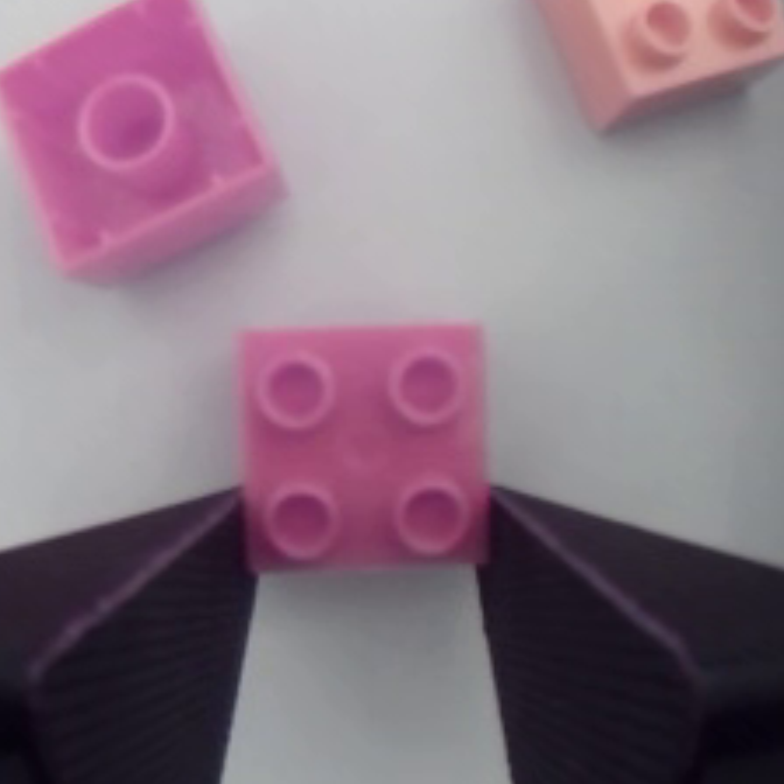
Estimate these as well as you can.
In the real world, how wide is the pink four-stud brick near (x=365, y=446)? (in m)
approx. 0.030 m
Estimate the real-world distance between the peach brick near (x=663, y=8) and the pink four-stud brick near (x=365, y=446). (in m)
approx. 0.073 m
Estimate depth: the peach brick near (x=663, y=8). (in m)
approx. 0.103 m
